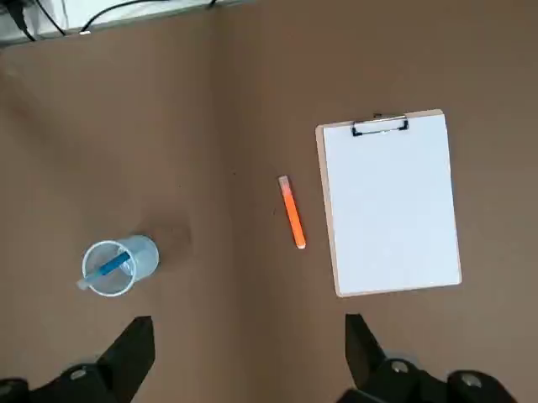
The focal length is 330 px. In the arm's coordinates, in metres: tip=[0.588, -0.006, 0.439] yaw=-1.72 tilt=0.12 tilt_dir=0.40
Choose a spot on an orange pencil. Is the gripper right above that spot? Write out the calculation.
Orange pencil: at (282, 180)
Going straight down, the gripper lands at: (281, 229)
Error right in the image ≈ 0.002 m
Error up in the image ≈ 0.089 m
Image right, in the arm's axes = (cos(yaw), sin(yaw)) = (cos(-1.72), sin(-1.72)) = (-0.149, -0.989)
Image up, in the arm's axes = (-sin(yaw), cos(yaw)) = (0.989, -0.149)
Move = error right · image right + error up · image up = 0.002 · (-0.149, -0.989) + 0.089 · (0.989, -0.149) = (0.088, -0.015) m
Goal = tip + move = (0.588, -0.006) + (0.088, -0.015) = (0.676, -0.021) m
Distance to move = √(0.088² + (-0.015)²) = 0.089 m
Lined up (within 0.02 m)? 0.089 ≥ 0.02, so no
